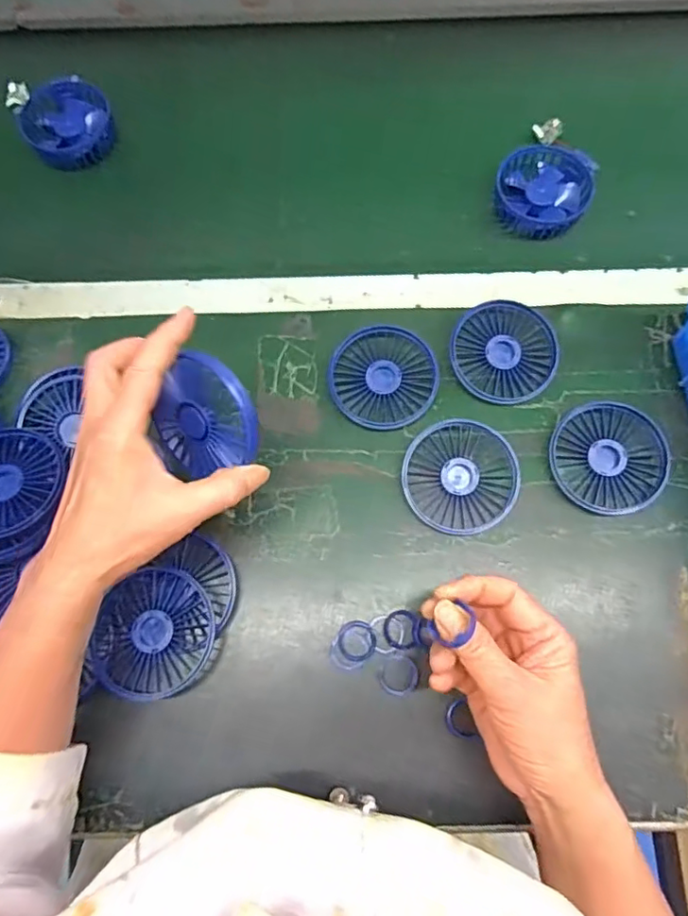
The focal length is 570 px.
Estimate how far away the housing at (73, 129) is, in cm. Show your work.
Edge pixels: (18, 124), (115, 124)
True size ≈ 10.0 cm
Size in pixels = 115 − 18 = 97 px
Distance = focal length × true size / size in pixels = 570 × 10.0 / 97 = 58.8 cm
